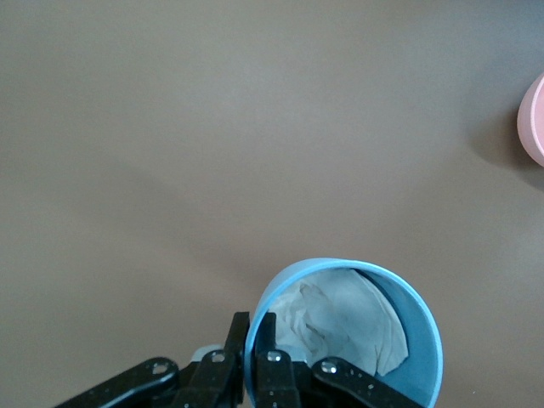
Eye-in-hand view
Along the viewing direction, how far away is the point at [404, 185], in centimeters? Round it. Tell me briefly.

The distance between the lens and the point at [404, 185] is 39 cm.

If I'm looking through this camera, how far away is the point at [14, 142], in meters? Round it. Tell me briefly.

The estimated depth of the point at [14, 142] from the camera is 0.41 m.

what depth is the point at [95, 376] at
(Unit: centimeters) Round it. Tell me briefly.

From the viewpoint of this photo, the point at [95, 376] is 43 cm away.

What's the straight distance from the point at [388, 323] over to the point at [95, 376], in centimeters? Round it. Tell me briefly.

The real-world distance between the point at [388, 323] and the point at [95, 376] is approximately 43 cm.

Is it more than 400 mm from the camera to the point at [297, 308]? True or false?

false

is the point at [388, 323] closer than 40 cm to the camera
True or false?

true

